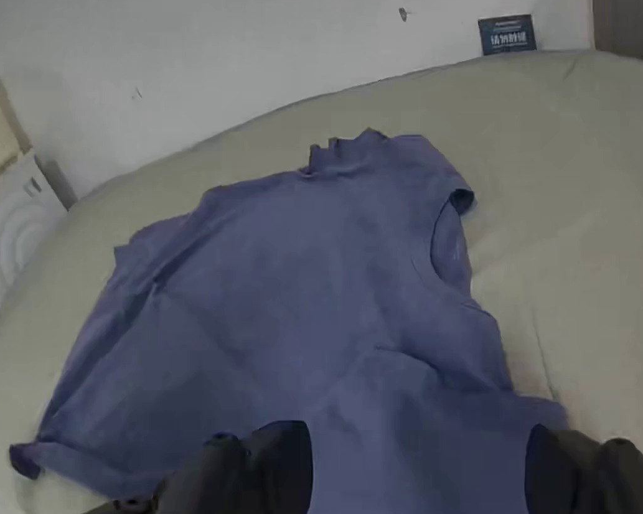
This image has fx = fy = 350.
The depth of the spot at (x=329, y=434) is 24.1 cm.
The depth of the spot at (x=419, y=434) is 20.9 cm.
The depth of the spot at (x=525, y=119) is 47.8 cm.
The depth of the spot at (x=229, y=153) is 89.9 cm.
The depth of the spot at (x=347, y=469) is 21.6 cm.
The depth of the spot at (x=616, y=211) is 27.4 cm.
